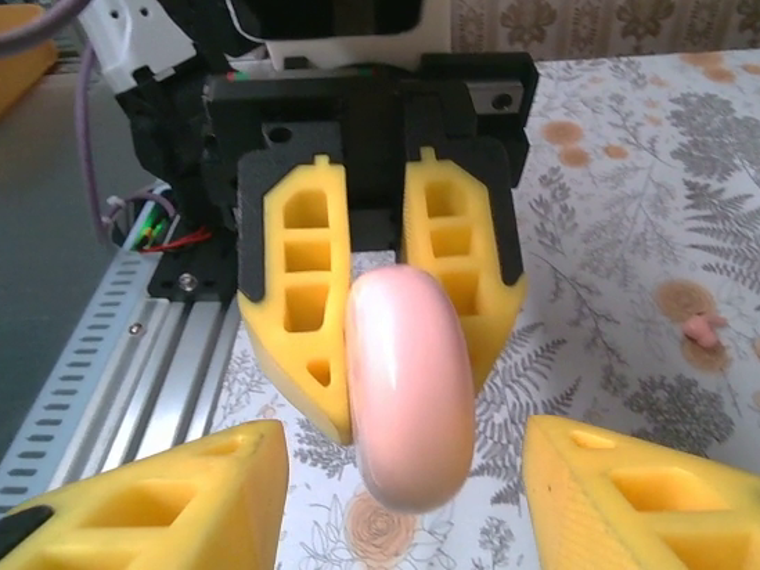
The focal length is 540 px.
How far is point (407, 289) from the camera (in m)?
0.100
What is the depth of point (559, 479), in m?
0.075
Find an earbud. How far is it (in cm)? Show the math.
Position in the image: (411, 390)
Edges: (398, 265), (423, 510)
Apparent span = √((423 - 398)² + (510 - 265)²) = 246 px
Actual span ≈ 4.5 cm
Distance from the camera = focal length × actual span / apparent span = 540 × 4.5 / 246 = 9.9 cm
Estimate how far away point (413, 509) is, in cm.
9.9
